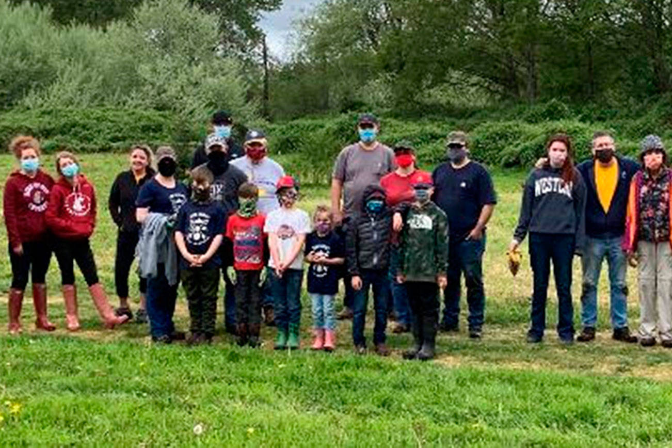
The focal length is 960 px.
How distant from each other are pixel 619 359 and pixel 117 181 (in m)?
4.96

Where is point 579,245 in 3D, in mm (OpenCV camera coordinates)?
(2145, 193, 8477)

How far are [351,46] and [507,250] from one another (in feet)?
136

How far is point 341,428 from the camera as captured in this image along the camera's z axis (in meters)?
5.42

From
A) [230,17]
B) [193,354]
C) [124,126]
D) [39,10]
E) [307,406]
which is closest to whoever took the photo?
[307,406]

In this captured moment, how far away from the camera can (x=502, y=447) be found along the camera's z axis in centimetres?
514

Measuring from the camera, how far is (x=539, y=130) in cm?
2944

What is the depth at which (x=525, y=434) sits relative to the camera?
5344 millimetres

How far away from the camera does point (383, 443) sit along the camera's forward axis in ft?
17.0

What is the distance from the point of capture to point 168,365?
6.96 metres

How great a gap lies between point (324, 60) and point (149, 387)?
1884 inches

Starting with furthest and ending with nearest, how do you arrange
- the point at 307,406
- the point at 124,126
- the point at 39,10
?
the point at 39,10, the point at 124,126, the point at 307,406

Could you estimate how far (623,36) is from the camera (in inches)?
1444

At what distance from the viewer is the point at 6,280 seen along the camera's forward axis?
11.9 metres

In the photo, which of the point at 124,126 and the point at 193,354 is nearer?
the point at 193,354

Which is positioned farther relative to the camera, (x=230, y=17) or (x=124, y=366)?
(x=230, y=17)

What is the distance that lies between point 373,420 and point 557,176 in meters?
3.57

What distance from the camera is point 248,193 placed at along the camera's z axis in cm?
812

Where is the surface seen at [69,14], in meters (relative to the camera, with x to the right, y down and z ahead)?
(-15.80, -12.43, 57.00)

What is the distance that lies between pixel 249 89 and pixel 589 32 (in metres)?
20.1

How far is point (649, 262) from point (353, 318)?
264 centimetres

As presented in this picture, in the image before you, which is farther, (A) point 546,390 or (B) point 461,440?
(A) point 546,390

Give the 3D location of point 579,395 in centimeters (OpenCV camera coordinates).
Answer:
(156, 110, 617)
